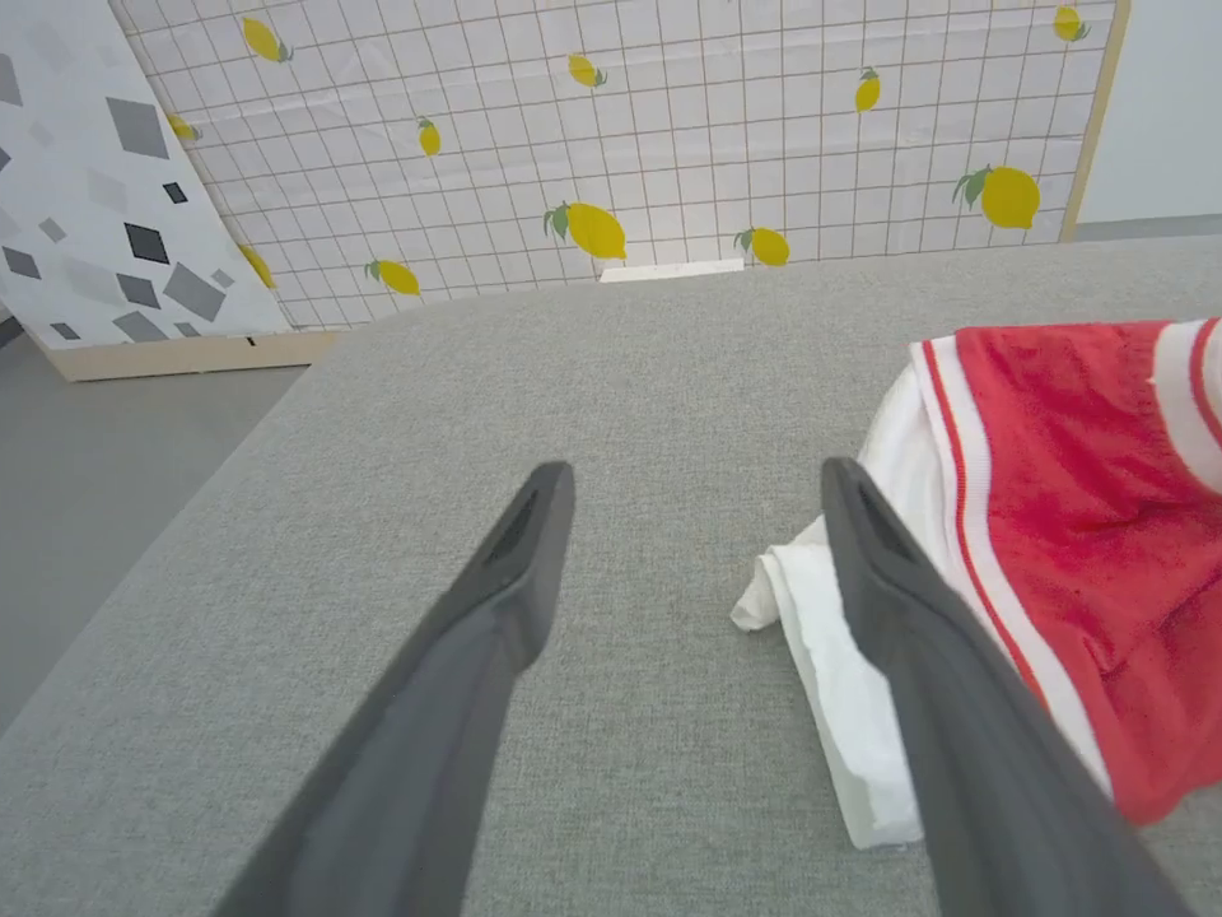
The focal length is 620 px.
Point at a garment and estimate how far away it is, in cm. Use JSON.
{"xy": [1197, 517], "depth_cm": 19.5}
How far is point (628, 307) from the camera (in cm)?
41.4
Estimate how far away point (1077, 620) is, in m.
0.179
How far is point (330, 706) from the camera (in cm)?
21.7
